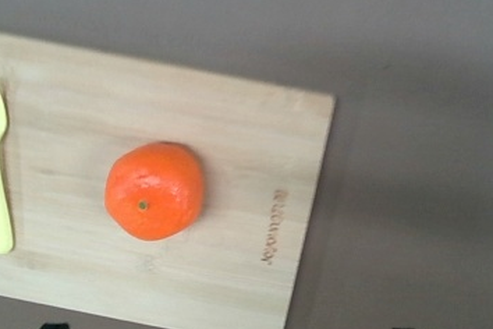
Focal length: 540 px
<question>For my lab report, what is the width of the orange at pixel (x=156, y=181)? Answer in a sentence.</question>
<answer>The physical width of the orange at pixel (x=156, y=181) comes out to 7.4 cm.</answer>
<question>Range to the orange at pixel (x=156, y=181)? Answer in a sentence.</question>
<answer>The depth at the orange at pixel (x=156, y=181) is 39.4 cm.</answer>
